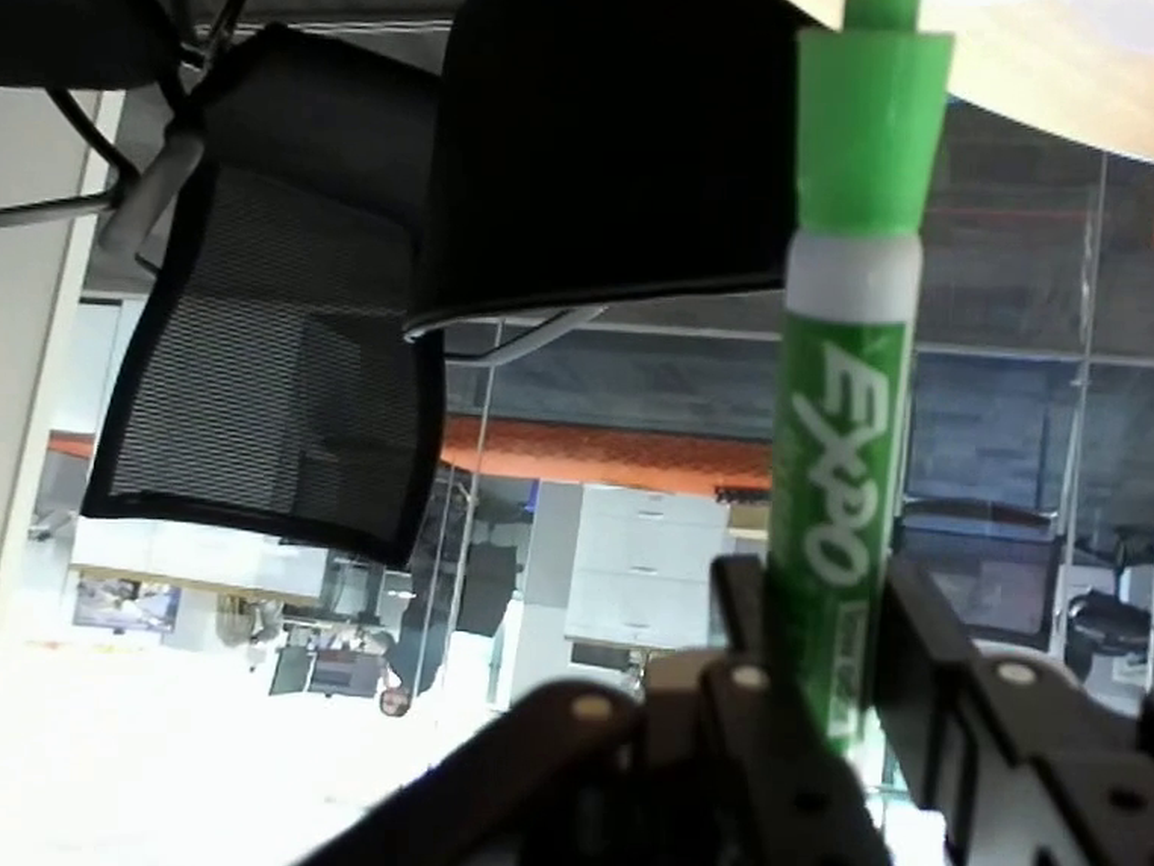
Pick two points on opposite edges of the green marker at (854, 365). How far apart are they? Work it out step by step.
True span ≈ 1.6 cm
Opposite edges: (781, 361), (908, 369)
Span in the image = √((908 - 781)² + (369 - 361)²) = 127 px
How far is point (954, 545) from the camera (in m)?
3.937
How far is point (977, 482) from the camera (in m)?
3.928
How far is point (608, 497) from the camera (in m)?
4.885
